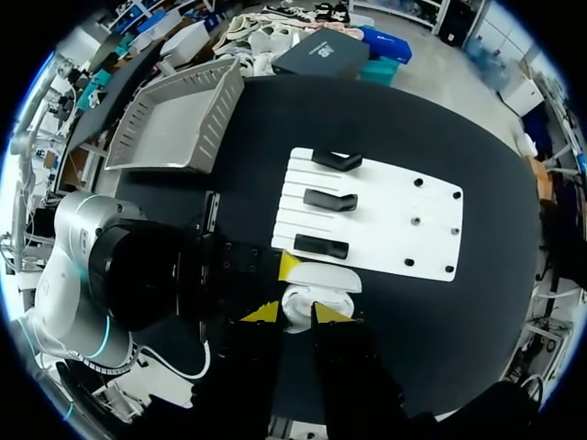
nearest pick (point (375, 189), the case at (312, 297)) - the case at (312, 297)
